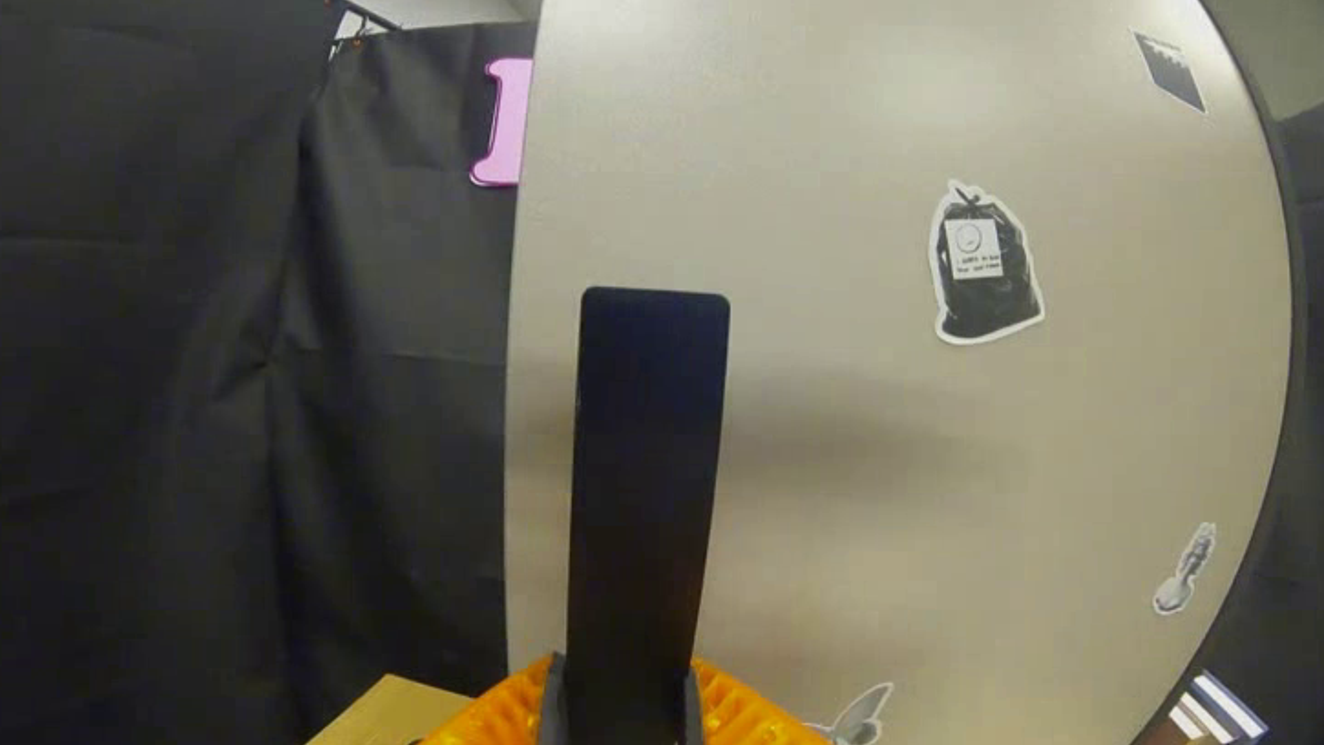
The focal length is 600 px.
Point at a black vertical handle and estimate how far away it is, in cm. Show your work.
Location: (647, 501)
Edge pixels: (572, 527), (708, 536)
Span in the image = √((708 - 572)² + (536 - 527)²) = 136 px
Real span ≈ 2.9 cm
Depth = focal length × real span / span in the image = 600 × 2.9 / 136 = 12.8 cm
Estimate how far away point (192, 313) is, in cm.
72.6
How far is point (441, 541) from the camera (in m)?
0.820
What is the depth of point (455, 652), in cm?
80.4
